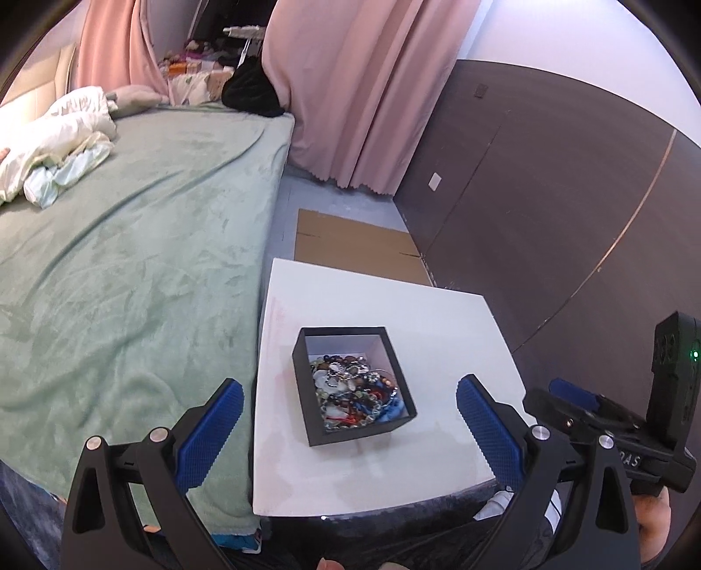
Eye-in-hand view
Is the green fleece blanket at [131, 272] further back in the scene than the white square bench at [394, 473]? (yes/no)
Yes
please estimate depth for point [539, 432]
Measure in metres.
0.063
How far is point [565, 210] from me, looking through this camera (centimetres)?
62.2
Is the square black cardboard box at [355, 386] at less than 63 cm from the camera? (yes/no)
Yes
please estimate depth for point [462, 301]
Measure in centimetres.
51.9
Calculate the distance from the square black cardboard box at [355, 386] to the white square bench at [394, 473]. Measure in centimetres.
11.5
